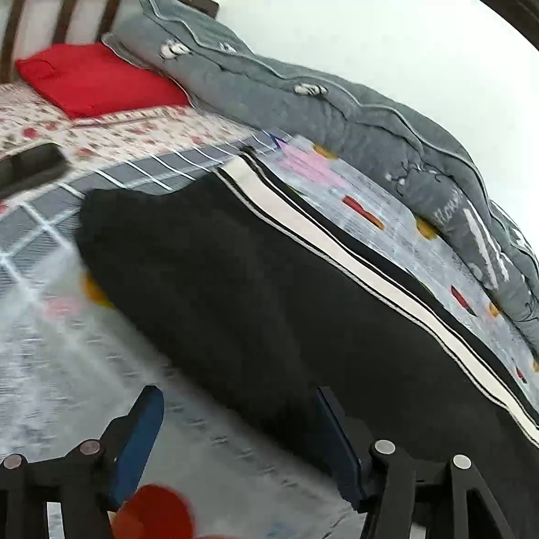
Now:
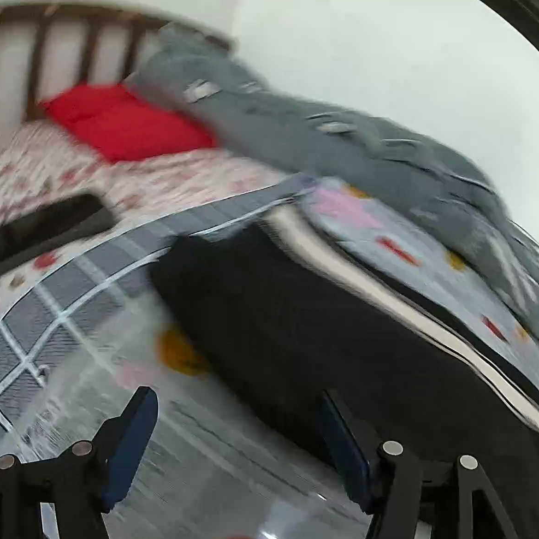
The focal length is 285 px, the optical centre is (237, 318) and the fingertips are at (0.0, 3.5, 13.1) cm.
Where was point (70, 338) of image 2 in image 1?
[8, 278]
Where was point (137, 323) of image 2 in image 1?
[68, 261]
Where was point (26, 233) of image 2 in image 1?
out of view
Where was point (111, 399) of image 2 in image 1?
[38, 334]
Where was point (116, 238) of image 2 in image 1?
[60, 187]
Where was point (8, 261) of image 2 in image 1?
out of view
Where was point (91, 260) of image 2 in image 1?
[35, 207]
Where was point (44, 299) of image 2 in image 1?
out of view
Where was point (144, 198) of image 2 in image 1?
[98, 151]
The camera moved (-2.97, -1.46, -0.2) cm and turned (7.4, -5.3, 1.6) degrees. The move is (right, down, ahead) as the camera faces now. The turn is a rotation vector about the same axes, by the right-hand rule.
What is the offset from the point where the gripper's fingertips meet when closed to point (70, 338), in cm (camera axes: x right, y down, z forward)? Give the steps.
In image 1: (8, 278)
Lens distortion: too large to triangulate
Depth ≈ 15.0 cm
Right of the camera ≈ -10.0 cm
Down from the camera ≈ 1.2 cm
From the fingertips = (right, down, depth) - fingertips = (-10.0, 1.2, 15.0) - (0.0, 3.5, 13.1) = (-10.0, -2.3, 1.9) cm
Would closing now pinch that exact spot? no
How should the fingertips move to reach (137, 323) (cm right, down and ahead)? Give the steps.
In image 1: (68, 261)
Lens distortion: too large to triangulate
Depth ≈ 16.8 cm
Right of the camera ≈ -6.1 cm
Down from the camera ≈ 0.3 cm
From the fingertips = (right, down, depth) - fingertips = (-6.1, 0.3, 16.8) - (0.0, 3.5, 13.1) = (-6.1, -3.2, 3.7) cm
Would closing now pinch that exact spot? no
